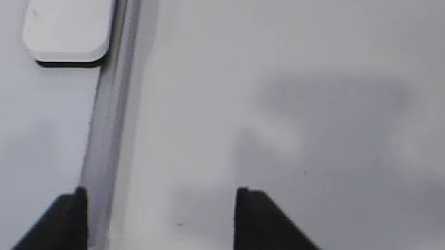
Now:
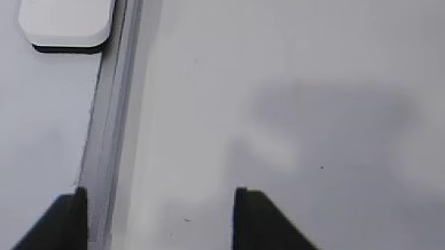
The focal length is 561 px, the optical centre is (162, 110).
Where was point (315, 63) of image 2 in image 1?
[303, 74]
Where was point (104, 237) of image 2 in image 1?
[104, 242]
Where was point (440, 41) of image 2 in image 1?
[422, 51]
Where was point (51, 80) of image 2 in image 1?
[52, 94]
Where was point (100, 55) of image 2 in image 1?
[99, 69]
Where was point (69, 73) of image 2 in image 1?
[70, 87]
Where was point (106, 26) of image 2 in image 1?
[104, 42]
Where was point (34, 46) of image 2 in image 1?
[37, 61]
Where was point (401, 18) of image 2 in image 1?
[386, 29]
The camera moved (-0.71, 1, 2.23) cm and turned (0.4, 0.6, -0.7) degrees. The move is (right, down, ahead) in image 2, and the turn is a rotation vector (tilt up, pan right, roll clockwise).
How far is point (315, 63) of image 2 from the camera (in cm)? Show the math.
Match in image 1: (303, 74)
Lens distortion: small
Corrected for the turn = (303, 74) rotated by (-0.4, -0.6, 0.7) degrees = (297, 80)
Shift in x = 297 - 315 = -18 px
Pixels from centre = 297 - 162 = 135 px
Depth = (focal length × move right - pixels from centre × move ahead) / shift = (561 × (-0.71) - 135 × 2.23) / (-18) = (-398.31 - 301.05) / (-18) = -699.36 / (-18) = 38.9 cm
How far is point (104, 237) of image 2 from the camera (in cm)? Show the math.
Match in image 1: (104, 242)
Lens distortion: small
Corrected for the turn = (104, 242) rotated by (-0.4, -0.6, 0.7) degrees = (96, 246)
Shift in y = 246 - 237 = 9 px, too small to triangulate
Depth by eye ≈ 32.9 cm
